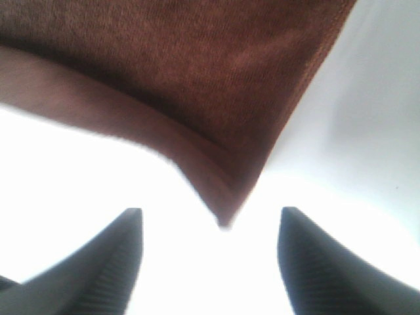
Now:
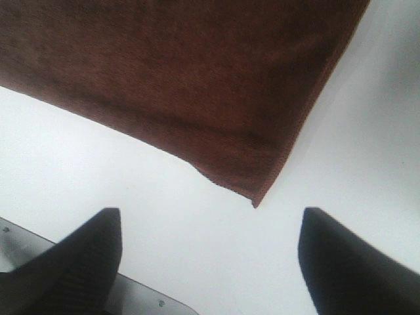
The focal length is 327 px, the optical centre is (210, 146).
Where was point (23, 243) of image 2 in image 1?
out of view
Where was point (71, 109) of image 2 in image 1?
out of view
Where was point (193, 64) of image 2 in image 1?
[135, 66]
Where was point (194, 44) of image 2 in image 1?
[134, 39]
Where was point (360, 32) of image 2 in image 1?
[351, 29]
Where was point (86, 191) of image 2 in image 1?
[12, 217]
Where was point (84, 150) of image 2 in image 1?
[4, 170]
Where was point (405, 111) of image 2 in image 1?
[402, 129]
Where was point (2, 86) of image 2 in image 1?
out of view
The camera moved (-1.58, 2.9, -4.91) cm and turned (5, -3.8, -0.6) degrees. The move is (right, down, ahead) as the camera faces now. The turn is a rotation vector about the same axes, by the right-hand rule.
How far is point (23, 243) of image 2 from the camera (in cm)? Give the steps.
In image 1: out of view, so can't triangulate
Estimated depth ≈ 31.1 cm
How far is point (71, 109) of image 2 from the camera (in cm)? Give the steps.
In image 1: out of view, so can't triangulate
Estimated depth ≈ 25.2 cm
